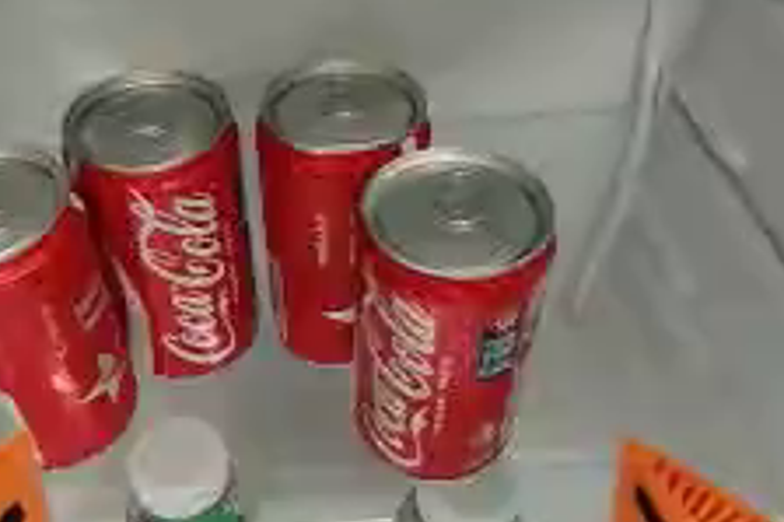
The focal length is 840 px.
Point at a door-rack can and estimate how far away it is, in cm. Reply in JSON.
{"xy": [337, 120], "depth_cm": 26.5}
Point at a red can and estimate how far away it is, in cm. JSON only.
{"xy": [460, 229], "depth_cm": 23.0}
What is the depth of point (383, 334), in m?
0.246
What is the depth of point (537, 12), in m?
0.418
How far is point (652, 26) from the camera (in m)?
0.422
